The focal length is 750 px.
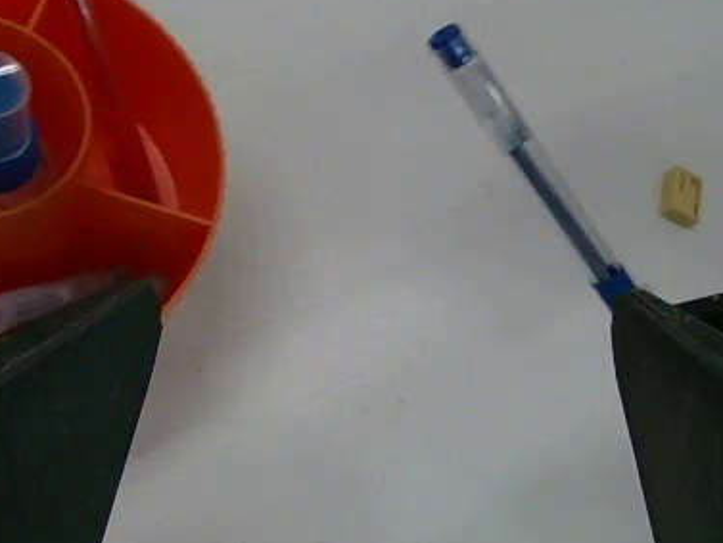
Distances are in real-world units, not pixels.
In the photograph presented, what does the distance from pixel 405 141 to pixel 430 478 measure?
6.68 inches

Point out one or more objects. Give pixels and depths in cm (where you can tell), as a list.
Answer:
- small beige eraser block (681,196): 44.4 cm
- round orange-red plastic bowl (179,204)
- clear blue-capped pen (528,165)

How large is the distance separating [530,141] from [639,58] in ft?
0.412

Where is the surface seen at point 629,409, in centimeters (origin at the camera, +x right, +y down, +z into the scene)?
(5.0, 2.5, 13.8)

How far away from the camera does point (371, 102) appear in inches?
15.45

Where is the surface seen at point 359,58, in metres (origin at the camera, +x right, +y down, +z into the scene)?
(-0.001, -0.115, 0.398)

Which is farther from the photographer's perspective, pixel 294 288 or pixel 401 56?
pixel 401 56

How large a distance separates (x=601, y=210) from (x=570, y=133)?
50 millimetres

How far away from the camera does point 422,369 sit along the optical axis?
14.19 inches

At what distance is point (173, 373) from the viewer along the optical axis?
0.318 metres

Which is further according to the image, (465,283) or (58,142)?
(465,283)

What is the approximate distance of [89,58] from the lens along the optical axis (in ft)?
0.857

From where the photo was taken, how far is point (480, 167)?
0.407 metres

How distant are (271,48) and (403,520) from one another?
9.28 inches

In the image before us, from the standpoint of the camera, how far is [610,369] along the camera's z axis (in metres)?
0.402

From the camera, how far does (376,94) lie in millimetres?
396

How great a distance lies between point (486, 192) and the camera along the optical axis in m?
0.404

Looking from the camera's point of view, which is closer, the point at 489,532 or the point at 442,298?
the point at 489,532
